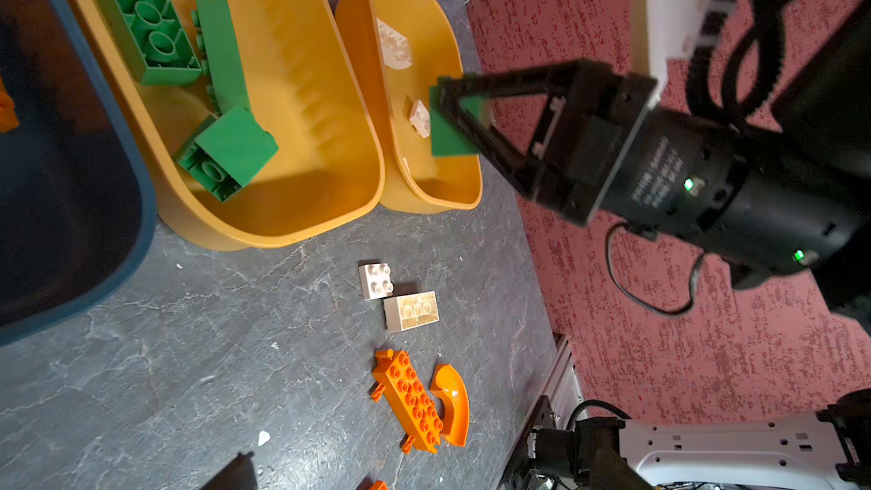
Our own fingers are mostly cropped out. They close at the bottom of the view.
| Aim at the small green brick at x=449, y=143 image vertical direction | up |
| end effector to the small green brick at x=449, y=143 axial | 17 cm |
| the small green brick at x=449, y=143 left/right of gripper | right |
